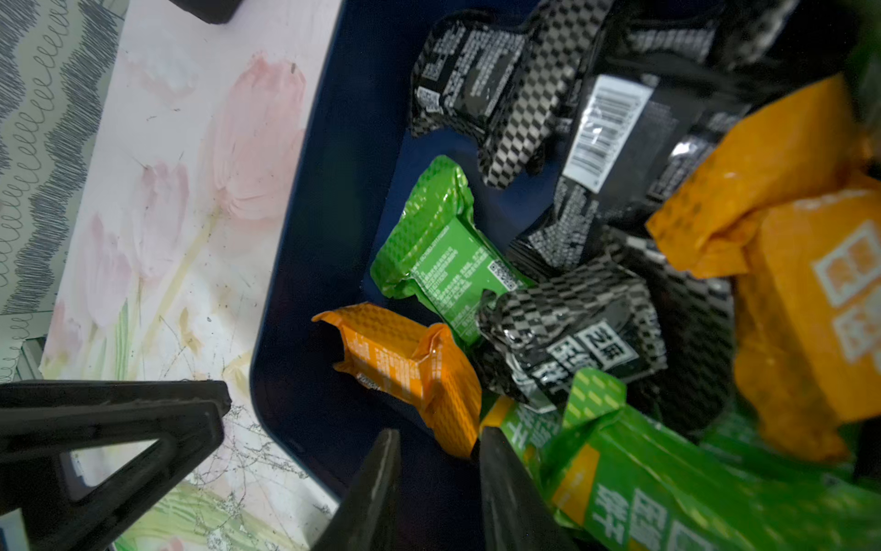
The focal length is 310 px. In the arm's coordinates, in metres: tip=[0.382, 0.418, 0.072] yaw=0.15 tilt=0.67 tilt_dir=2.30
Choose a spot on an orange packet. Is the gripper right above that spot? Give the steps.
Orange packet: pixel (405, 358)
Spot straight below the gripper: (461, 420)
Error right in the picture ≈ -0.020 m
Error up in the picture ≈ 0.021 m
Picture right, in the arm's axes = (cos(yaw), sin(yaw)) = (cos(0.15), sin(0.15)) = (0.989, 0.149)
Picture up, in the arm's axes = (-sin(yaw), cos(yaw)) = (-0.149, 0.989)
Move = error right * picture right + error up * picture up = -0.020 * (0.989, 0.149) + 0.021 * (-0.149, 0.989) = (-0.023, 0.018) m
New position = tip + move = (0.382, 0.418) + (-0.023, 0.018) = (0.359, 0.436) m
Length of the move = sqrt((-0.023)^2 + 0.018^2) = 0.029 m
Lined up (within 0.02 m)? 0.029 >= 0.02, so no
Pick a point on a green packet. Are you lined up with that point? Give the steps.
Green packet: pixel (438, 261)
Spot straight below the gripper: (461, 420)
Error right in the picture ≈ -0.012 m
Error up in the picture ≈ 0.057 m
Picture right, in the arm's axes = (cos(yaw), sin(yaw)) = (cos(0.15), sin(0.15)) = (0.989, 0.149)
Picture up, in the arm's axes = (-sin(yaw), cos(yaw)) = (-0.149, 0.989)
Move = error right * picture right + error up * picture up = -0.012 * (0.989, 0.149) + 0.057 * (-0.149, 0.989) = (-0.020, 0.055) m
New position = tip + move = (0.382, 0.418) + (-0.020, 0.055) = (0.362, 0.473) m
Length of the move = sqrt((-0.020)^2 + 0.055^2) = 0.059 m
Lined up (within 0.02 m)? 0.059 >= 0.02, so no
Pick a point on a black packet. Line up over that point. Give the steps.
Black packet: pixel (582, 320)
Spot straight below the gripper: (461, 420)
Error right in the picture ≈ 0.042 m
Error up in the picture ≈ 0.037 m
Picture right, in the arm's axes = (cos(yaw), sin(yaw)) = (cos(0.15), sin(0.15)) = (0.989, 0.149)
Picture up, in the arm's axes = (-sin(yaw), cos(yaw)) = (-0.149, 0.989)
Move = error right * picture right + error up * picture up = 0.042 * (0.989, 0.149) + 0.037 * (-0.149, 0.989) = (0.036, 0.043) m
New position = tip + move = (0.382, 0.418) + (0.036, 0.043) = (0.418, 0.461) m
Length of the move = sqrt(0.036^2 + 0.043^2) = 0.056 m
Lined up already (within 0.02 m)? 0.056 >= 0.02, so no
